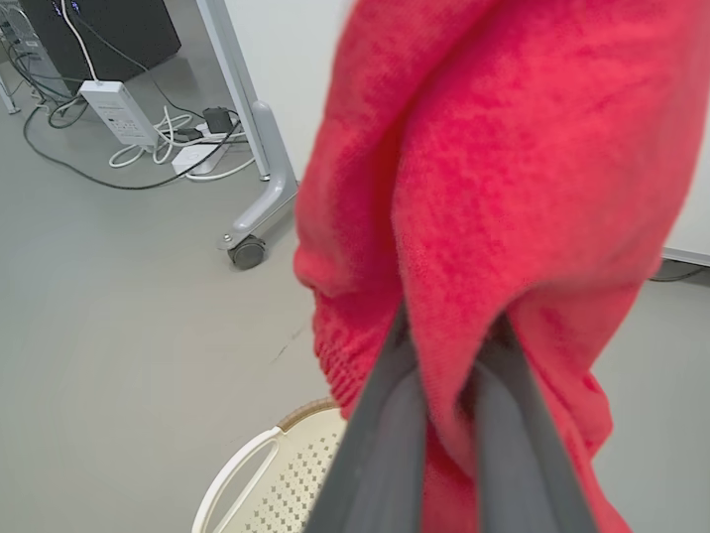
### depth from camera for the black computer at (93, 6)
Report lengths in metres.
1.71 metres.

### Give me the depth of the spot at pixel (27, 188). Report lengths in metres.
1.38 metres.

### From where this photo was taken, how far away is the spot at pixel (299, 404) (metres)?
0.70 metres.

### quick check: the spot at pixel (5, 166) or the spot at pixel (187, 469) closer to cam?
The spot at pixel (187, 469).

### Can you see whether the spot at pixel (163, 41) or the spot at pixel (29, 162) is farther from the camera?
The spot at pixel (163, 41).

